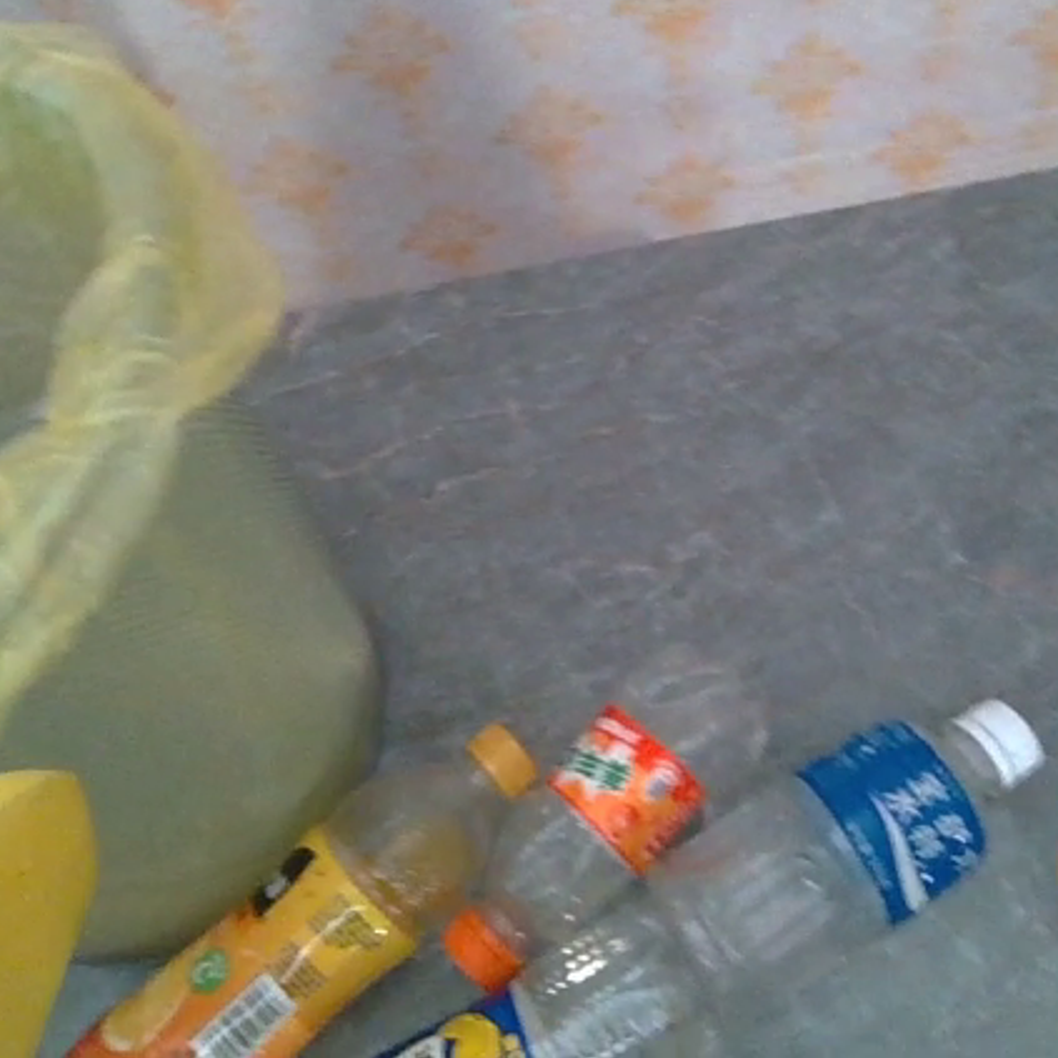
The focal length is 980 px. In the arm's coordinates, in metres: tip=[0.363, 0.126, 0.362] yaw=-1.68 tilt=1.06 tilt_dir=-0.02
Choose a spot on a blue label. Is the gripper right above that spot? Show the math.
Blue label: pixel (906, 816)
Spot straight below the gripper: (718, 1034)
Offset right in the image ~ 0.074 m
Offset up in the image ~ 0.066 m
Image right, in the arm's axes = (cos(yaw), sin(yaw)) = (cos(-1.68), sin(-1.68)) = (-0.109, -0.994)
Image up, in the arm's axes = (-sin(yaw), cos(yaw)) = (0.994, -0.109)
Move = offset right * image right + offset up * image up = 0.074 * (-0.109, -0.994) + 0.066 * (0.994, -0.109) = (0.058, -0.081) m
Target = tip + move = (0.363, 0.126) + (0.058, -0.081) = (0.421, 0.045) m
Length of the move = sqrt(0.058**2 + (-0.081)**2) = 0.100 m
Lined up (within 0.02 m)? 0.100 >= 0.02, so no
